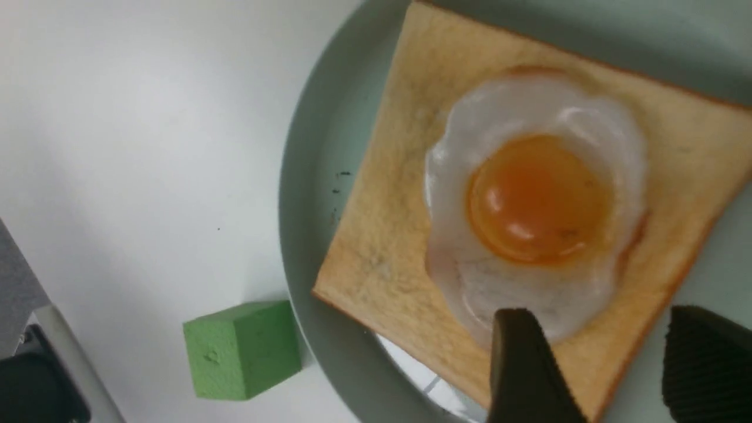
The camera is 0.18 m above the table.
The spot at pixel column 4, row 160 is 0.00 m above the table.
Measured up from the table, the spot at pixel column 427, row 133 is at 0.02 m.
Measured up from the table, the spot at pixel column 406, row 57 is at 0.02 m.
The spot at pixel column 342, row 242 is 0.02 m above the table.
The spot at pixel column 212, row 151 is 0.00 m above the table.
